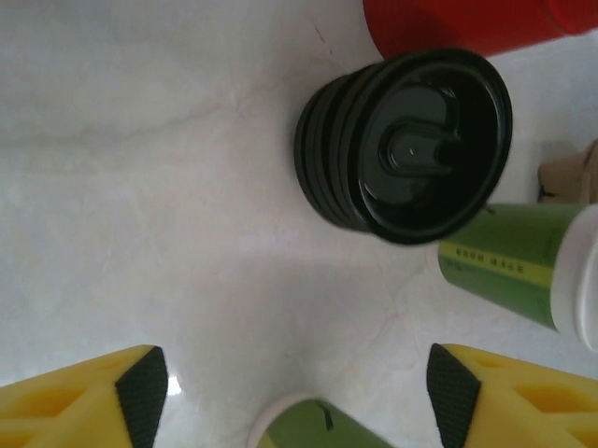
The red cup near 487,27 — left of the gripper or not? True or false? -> False
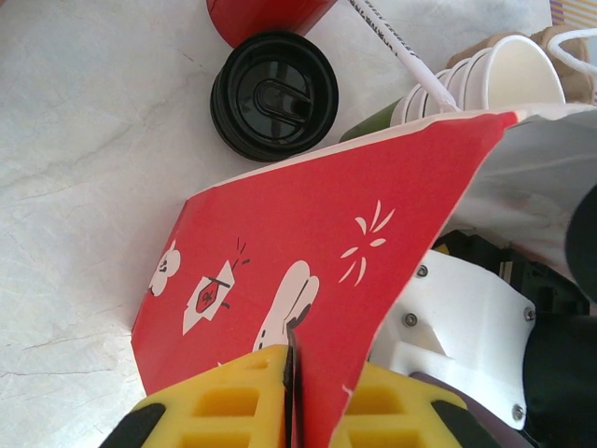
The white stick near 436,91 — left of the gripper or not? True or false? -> False
